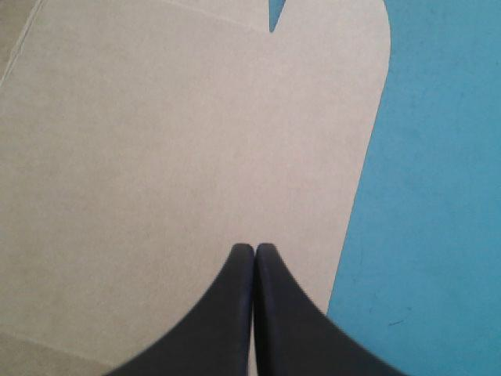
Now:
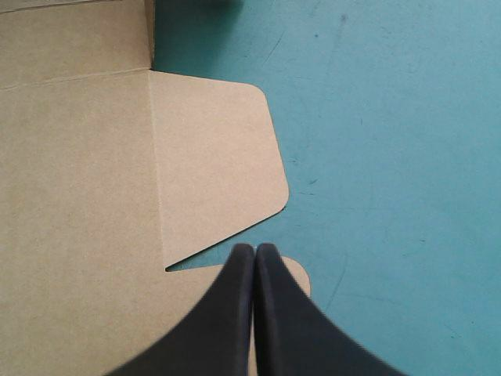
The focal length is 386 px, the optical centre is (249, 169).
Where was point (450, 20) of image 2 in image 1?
[465, 34]
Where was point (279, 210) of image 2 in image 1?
hidden
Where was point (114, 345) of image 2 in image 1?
out of view
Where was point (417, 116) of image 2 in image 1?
[415, 166]
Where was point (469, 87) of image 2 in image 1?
[474, 127]
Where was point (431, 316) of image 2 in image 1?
out of view
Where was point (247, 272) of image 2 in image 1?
on the gripper
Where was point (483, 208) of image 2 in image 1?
[470, 275]
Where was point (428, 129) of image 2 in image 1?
[425, 183]
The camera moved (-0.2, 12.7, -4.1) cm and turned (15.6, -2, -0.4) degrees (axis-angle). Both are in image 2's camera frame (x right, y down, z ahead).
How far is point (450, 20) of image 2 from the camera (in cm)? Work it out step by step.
Match in image 1: (465, 34)
Lens distortion: small
With the camera's turn undone = (465, 34) rotated by (-15.6, 2, 0.4) degrees = (471, 144)
Parallax in y = 144 - 20 = 124 px
Pixels from centre = 144 - 169 = -25 px
Depth = (focal length * move down - pixels from centre * move ahead) / parallax = (386 * 12.7 - (-25) * (-4.1)) / 124 = (4902.2 - 102.5) / 124 = 4799.7 / 124 = 38.7 cm
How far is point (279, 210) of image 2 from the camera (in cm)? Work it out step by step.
Match in image 1: hidden, so can't triangulate
Depth by eye: about 28.8 cm
